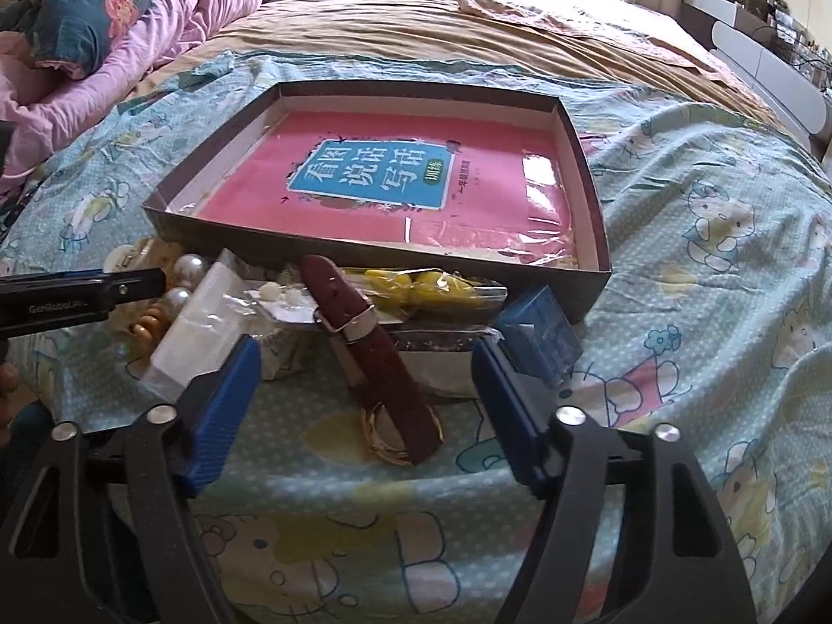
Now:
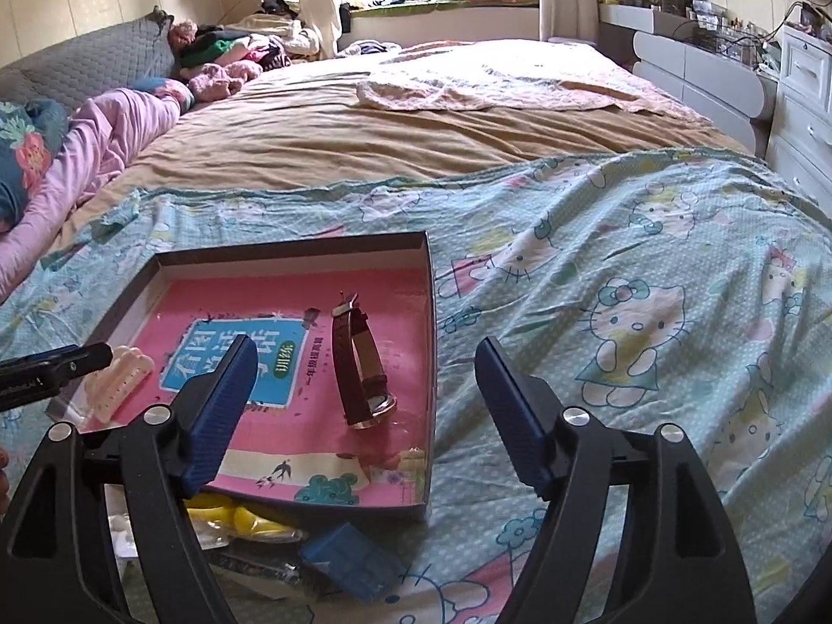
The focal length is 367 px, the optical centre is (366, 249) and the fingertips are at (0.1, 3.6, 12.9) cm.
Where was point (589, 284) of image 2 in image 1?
[686, 175]
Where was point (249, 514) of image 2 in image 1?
[443, 274]
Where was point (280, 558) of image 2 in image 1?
[479, 325]
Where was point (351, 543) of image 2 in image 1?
[548, 309]
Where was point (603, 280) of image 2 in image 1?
[695, 177]
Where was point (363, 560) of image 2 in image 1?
[555, 332]
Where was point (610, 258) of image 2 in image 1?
[699, 165]
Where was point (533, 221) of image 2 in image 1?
[638, 121]
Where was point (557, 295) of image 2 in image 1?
[662, 173]
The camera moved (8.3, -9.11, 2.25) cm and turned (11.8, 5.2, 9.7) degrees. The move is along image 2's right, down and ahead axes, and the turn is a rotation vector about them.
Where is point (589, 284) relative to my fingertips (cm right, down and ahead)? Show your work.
Same point in image 1: (686, 175)
Lens distortion: too large to triangulate
Depth ≈ 25.2 cm
Right of the camera ≈ 17.8 cm
Down from the camera ≈ 2.8 cm
Offset = (right, down, depth) − fingertips = (17.8, 2.8, 25.2) − (0.1, 3.6, 12.9) = (17.7, -0.8, 12.3) cm
Between the fingers? no
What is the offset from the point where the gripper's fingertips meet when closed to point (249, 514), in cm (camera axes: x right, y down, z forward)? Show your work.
Same point in image 1: (443, 274)
Lens distortion: too large to triangulate
Depth ≈ 14.0 cm
Right of the camera ≈ -5.8 cm
Down from the camera ≈ 13.1 cm
Offset = (right, down, depth) − fingertips = (-5.8, 13.1, 14.0) − (0.1, 3.6, 12.9) = (-5.9, 9.5, 1.1) cm
Between the fingers? no
